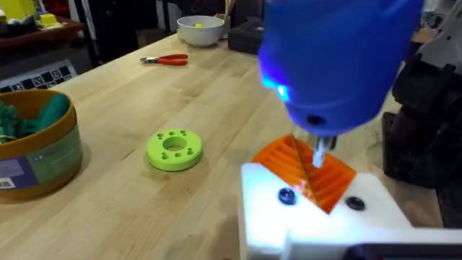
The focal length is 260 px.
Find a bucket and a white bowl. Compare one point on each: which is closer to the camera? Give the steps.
Bucket: pixel (36, 144), depth ≈ 30.7 cm
White bowl: pixel (200, 29), depth ≈ 79.4 cm
Comparison: 30.7 < 79.4
Closer to the camera: bucket
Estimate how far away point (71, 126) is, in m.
0.350
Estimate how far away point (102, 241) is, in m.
0.305
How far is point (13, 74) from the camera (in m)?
1.375
